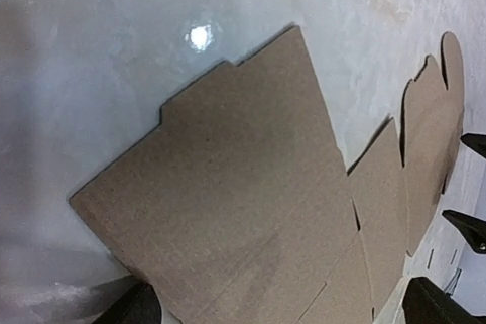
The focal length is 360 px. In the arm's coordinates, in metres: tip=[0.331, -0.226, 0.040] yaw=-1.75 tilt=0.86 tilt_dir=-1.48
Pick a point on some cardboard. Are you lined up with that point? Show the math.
Cardboard: at (377, 181)
Spot straight below the gripper: (207, 255)
Gap right in the picture ≈ 0.128 m
Gap up in the picture ≈ -0.015 m, ignoring height (the point only appears above the landing spot because of the viewpoint)
Picture right, in the arm's axes = (cos(yaw), sin(yaw)) = (cos(-1.75), sin(-1.75)) = (-0.178, -0.984)
Picture up, in the arm's axes = (-sin(yaw), cos(yaw)) = (0.984, -0.178)
Move = gap right × picture right + gap up × picture up = 0.128 × (-0.178, -0.984) + (-0.015) × (0.984, -0.178) = (-0.038, -0.123) m
New position = tip + move = (0.331, -0.226) + (-0.038, -0.123) = (0.293, -0.349) m
Length of the move = √((-0.038)² + (-0.123)²) = 0.129 m
Lined up (within 0.02 m)? 0.129 ≥ 0.02, so no
